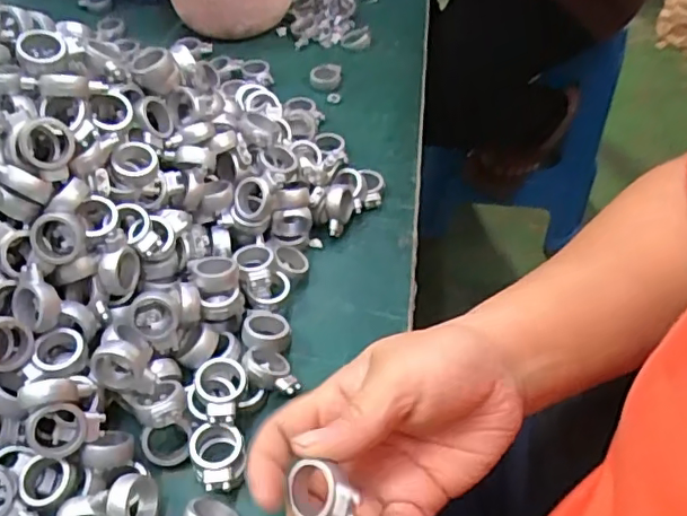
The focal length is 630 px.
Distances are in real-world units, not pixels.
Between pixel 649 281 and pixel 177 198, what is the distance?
259 mm

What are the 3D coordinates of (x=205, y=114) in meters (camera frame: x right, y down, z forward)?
(-0.086, -0.087, 0.385)

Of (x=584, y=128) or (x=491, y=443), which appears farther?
(x=584, y=128)

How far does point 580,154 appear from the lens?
125.7 centimetres

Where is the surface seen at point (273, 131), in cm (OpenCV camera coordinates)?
(-4.7, -8.1, 41.2)

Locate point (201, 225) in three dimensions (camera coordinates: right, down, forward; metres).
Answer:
(-0.093, -0.020, 0.400)

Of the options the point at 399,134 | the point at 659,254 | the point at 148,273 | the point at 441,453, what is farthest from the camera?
the point at 399,134

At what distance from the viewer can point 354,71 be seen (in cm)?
55.7

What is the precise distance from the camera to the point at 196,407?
317 millimetres

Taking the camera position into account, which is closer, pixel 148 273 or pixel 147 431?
pixel 147 431

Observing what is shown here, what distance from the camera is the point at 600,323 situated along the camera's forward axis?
30.4cm

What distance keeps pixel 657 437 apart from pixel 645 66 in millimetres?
1722

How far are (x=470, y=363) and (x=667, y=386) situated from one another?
0.236ft

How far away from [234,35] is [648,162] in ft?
4.393

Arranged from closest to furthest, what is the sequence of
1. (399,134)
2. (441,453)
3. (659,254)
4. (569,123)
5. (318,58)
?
(441,453)
(659,254)
(399,134)
(318,58)
(569,123)

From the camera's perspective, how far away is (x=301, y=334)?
0.371 m

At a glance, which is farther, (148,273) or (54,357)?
(148,273)

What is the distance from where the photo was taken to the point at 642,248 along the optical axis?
31.3 centimetres

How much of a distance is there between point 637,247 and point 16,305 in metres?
0.310

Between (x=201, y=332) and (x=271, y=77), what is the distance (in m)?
0.284

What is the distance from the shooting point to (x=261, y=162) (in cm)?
40.0

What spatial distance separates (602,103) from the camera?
118.5 cm

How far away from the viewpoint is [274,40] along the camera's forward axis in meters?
0.601
